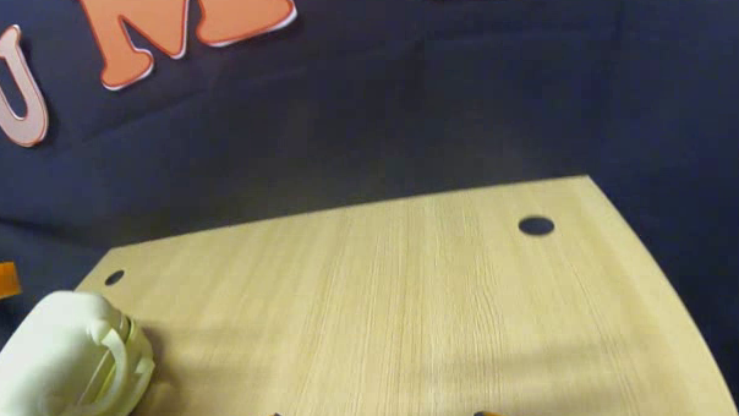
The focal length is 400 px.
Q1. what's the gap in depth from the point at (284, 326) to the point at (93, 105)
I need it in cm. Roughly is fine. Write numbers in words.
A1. Ten centimetres.

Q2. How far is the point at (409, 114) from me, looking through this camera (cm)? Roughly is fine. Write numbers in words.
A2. Fifty-seven centimetres.

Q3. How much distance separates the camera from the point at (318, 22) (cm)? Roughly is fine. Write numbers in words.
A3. Forty-nine centimetres.

